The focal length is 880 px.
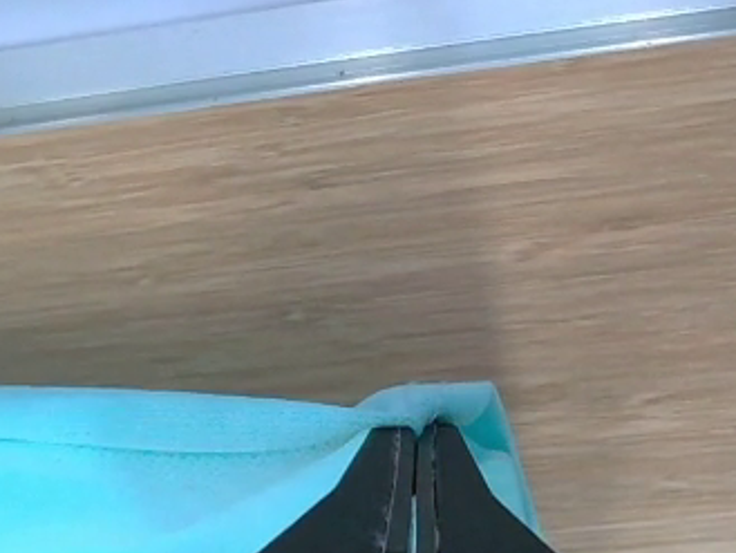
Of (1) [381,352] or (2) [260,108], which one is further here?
(2) [260,108]

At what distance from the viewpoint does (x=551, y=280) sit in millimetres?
241

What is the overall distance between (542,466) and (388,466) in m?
0.128

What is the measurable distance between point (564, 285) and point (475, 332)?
0.028 m

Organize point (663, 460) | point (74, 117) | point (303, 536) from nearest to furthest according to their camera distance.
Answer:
point (303, 536) → point (663, 460) → point (74, 117)

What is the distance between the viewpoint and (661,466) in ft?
0.741

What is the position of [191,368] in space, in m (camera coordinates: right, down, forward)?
(-0.051, 0.027, 0.259)

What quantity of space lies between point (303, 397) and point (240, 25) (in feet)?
0.399

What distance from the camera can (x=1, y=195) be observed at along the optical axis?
0.925 ft

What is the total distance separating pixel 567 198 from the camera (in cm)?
24.5

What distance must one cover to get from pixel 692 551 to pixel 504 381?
2.63 inches

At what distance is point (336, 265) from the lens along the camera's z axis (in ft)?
0.837

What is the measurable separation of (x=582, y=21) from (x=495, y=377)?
0.367 feet

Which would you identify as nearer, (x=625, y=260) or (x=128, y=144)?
(x=625, y=260)

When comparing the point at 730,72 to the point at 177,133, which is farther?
the point at 177,133

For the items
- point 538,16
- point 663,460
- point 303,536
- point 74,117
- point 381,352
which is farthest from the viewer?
point 74,117

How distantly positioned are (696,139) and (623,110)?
2.2 centimetres

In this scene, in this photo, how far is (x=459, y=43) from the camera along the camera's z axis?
272mm

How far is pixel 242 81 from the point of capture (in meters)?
0.284

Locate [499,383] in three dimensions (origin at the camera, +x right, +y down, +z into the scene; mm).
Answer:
(37, 30, 239)

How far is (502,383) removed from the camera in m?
0.239

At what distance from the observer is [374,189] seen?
25.7 cm

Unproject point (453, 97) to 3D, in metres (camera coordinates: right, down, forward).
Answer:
(0.025, -0.052, 0.257)
